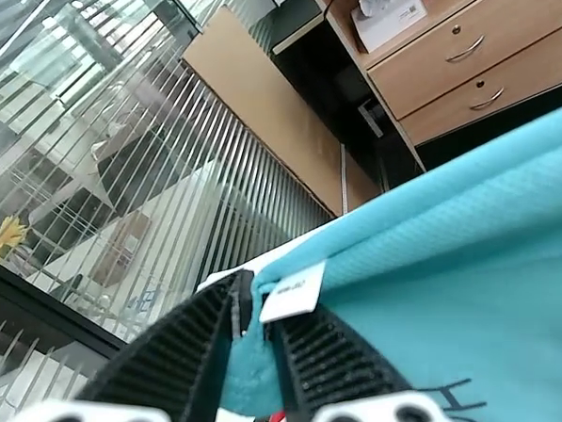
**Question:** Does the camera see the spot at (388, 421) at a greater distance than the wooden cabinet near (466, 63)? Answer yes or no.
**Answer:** no

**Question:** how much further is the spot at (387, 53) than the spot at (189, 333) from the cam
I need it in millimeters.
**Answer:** approximately 1227 millimetres

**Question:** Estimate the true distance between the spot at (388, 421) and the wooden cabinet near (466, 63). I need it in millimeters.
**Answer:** approximately 1398 millimetres

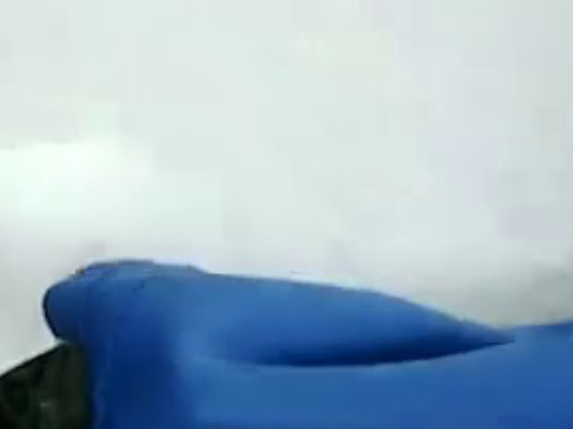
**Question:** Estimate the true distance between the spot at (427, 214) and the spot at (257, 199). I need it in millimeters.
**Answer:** approximately 42 millimetres

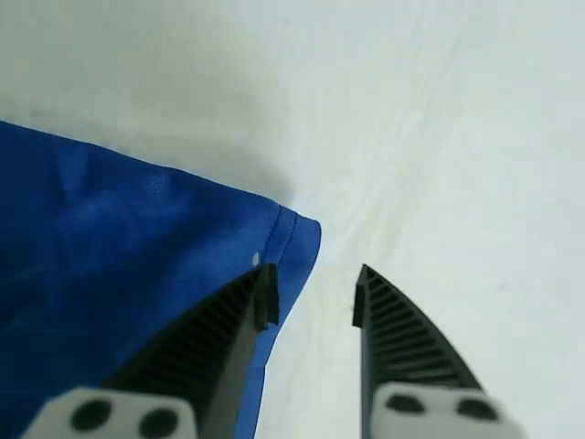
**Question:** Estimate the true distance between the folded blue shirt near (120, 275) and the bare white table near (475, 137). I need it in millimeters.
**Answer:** approximately 163 millimetres

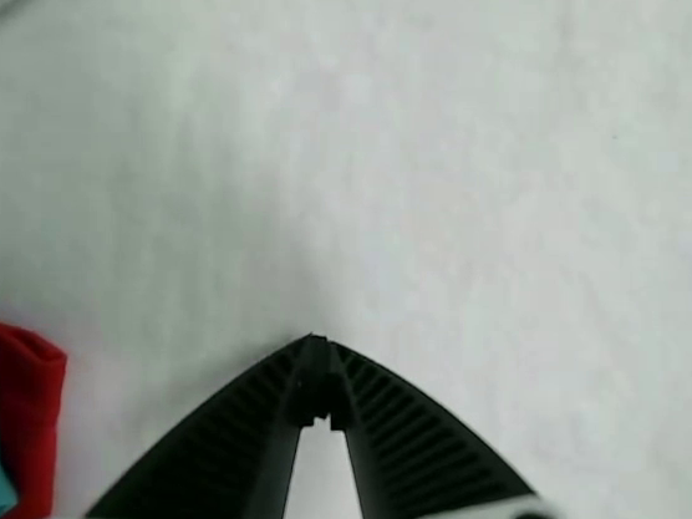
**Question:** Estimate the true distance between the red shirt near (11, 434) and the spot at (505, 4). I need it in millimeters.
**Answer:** approximately 163 millimetres

